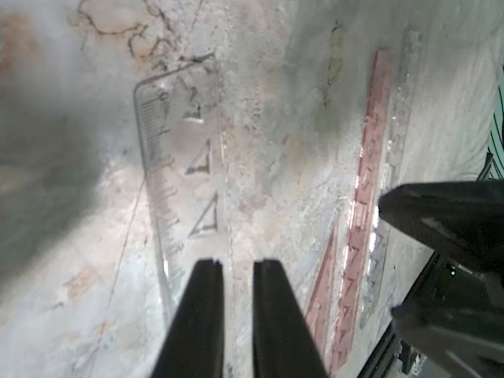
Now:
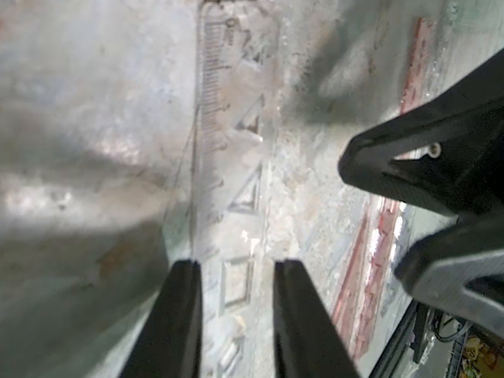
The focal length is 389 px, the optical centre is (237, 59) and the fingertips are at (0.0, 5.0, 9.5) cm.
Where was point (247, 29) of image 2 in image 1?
[192, 87]
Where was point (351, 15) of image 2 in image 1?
[300, 59]
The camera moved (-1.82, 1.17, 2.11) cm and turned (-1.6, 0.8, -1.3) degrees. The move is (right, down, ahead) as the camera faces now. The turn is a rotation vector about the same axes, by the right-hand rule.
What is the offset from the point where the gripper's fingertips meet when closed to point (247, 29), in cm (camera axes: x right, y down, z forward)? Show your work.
Match in image 1: (192, 87)
Lens distortion: small
Without the rotation = (192, 87) rotated by (1.6, -0.8, 1.3) degrees = (186, 75)
Disparity in x = 186 − 247 = -61 px
Pixels from centre = 186 − 237 = -51 px
Depth = (focal length × move right − pixels from centre × move ahead) ÷ disparity = (389 × (-1.82) − (-51) × 2.11) ÷ (-61) = (-707.98 − (-107.61)) ÷ (-61) = -600.37 ÷ (-61) = 9.8 cm
Right of the camera = (x − centre x) × depth ÷ focal length = (247 − 237) × 9.8 ÷ 389 = 0.3 cm
Down from the camera = (y − centre y) × depth ÷ focal length = (29 − 59) × 9.8 ÷ 389 = -0.8 cm
Offset = (right, down, depth) − fingertips = (0.3, -0.8, 9.8) − (0.0, 5.0, 9.5) = (0.3, -5.8, 0.3) cm
Between the fingers? no
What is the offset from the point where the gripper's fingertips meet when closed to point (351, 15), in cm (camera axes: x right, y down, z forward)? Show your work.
Match in image 1: (300, 59)
Lens distortion: small
Without the rotation = (300, 59) rotated by (1.6, -0.8, 1.3) degrees = (295, 50)
Disparity in x = 295 − 351 = -56 px
Pixels from centre = 295 − 237 = 58 px
Depth = (focal length × move right − pixels from centre × move ahead) ÷ disparity = (389 × (-1.82) − 58 × 2.11) ÷ (-56) = (-707.98 − 122.38) ÷ (-56) = -830.36 ÷ (-56) = 14.8 cm
Right of the camera = (x − centre x) × depth ÷ focal length = (351 − 237) × 14.8 ÷ 389 = 4.3 cm
Down from the camera = (y − centre y) × depth ÷ focal length = (15 − 59) × 14.8 ÷ 389 = -1.7 cm
Offset = (right, down, depth) − fingertips = (4.3, -1.7, 14.8) − (0.0, 5.0, 9.5) = (4.3, -6.7, 5.3) cm
Between the fingers? no
